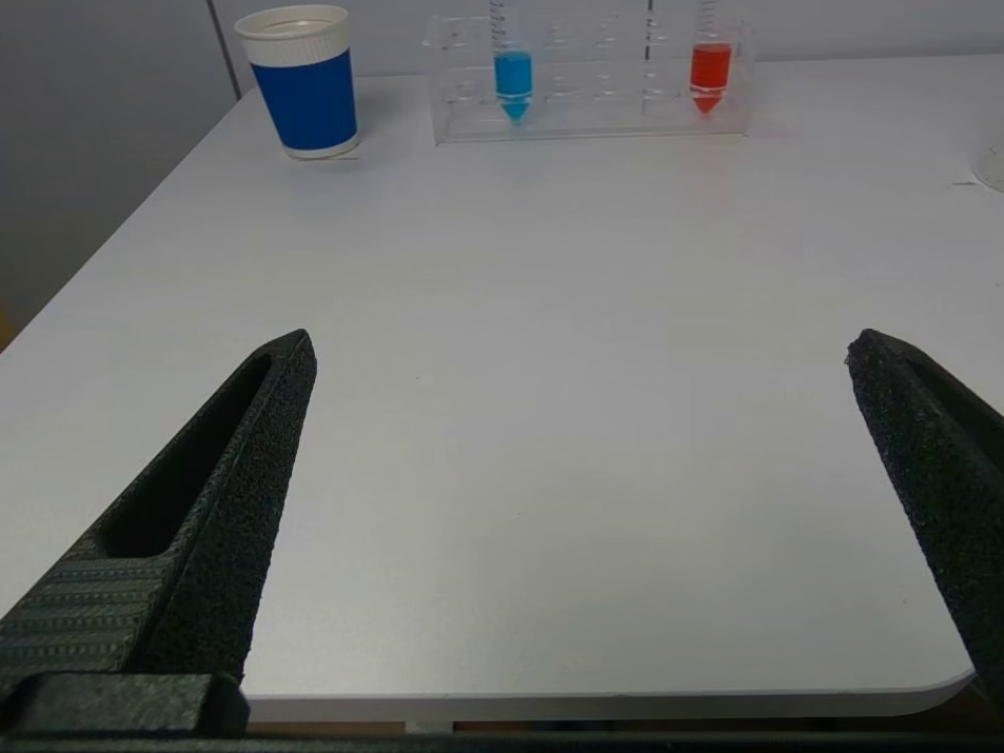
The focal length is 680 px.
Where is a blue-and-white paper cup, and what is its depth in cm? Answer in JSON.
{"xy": [293, 35], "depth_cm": 45.9}
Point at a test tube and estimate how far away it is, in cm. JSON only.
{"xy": [709, 77], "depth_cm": 51.5}
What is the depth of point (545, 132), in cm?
53.8
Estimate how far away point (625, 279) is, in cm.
38.1
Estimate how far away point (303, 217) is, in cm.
45.2
